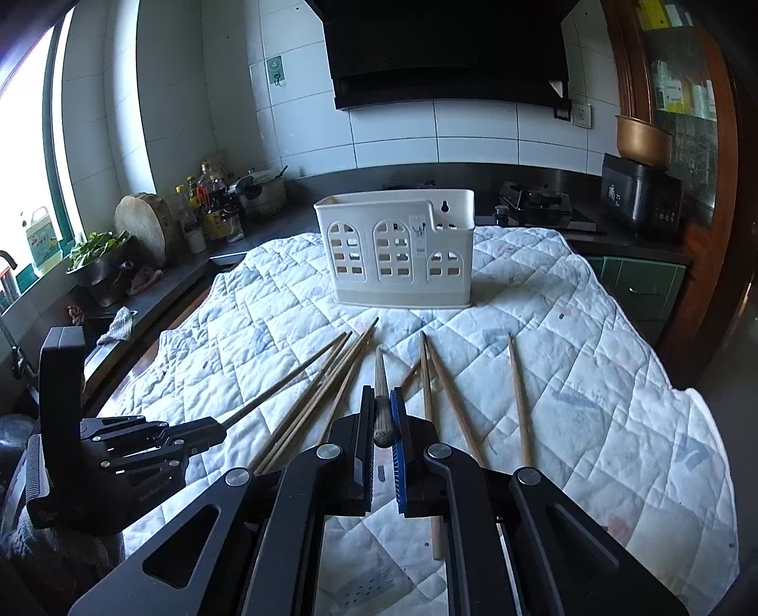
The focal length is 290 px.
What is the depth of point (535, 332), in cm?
31.4
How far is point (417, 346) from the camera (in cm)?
32.2
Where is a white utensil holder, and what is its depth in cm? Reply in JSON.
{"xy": [398, 249], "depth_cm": 34.1}
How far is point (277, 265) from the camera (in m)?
0.566
